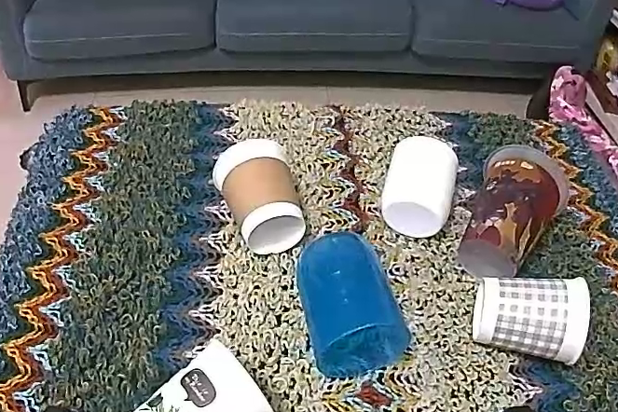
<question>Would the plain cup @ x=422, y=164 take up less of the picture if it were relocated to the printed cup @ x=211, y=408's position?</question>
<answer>no</answer>
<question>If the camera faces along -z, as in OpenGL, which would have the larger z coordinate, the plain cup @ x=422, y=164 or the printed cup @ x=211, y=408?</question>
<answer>the printed cup</answer>
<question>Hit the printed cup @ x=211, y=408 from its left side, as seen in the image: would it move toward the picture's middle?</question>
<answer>yes</answer>
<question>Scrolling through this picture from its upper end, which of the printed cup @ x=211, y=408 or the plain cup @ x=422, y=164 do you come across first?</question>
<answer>the plain cup</answer>
